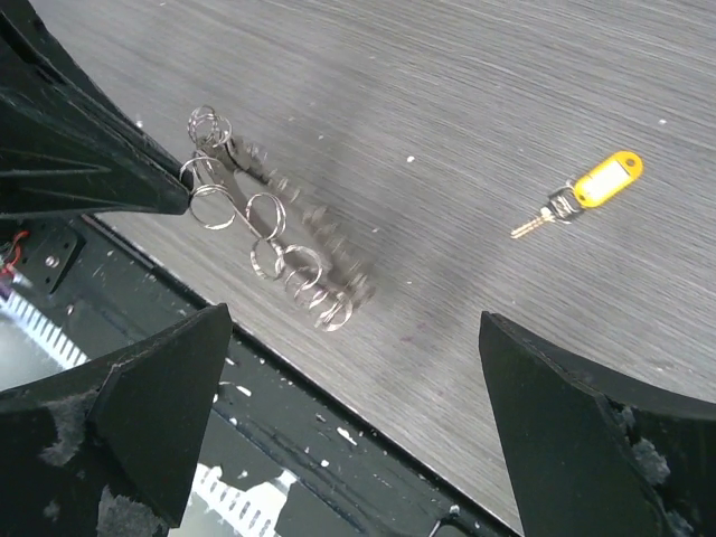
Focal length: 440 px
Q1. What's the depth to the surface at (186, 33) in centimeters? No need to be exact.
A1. Approximately 42 cm.

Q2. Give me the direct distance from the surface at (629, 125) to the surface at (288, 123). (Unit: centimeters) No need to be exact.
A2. ~26 cm

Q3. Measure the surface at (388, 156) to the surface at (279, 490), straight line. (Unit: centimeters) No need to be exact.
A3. It comes to 28 cm.

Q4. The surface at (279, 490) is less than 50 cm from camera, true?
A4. Yes

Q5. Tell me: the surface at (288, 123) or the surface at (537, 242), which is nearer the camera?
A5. Going with the surface at (537, 242).

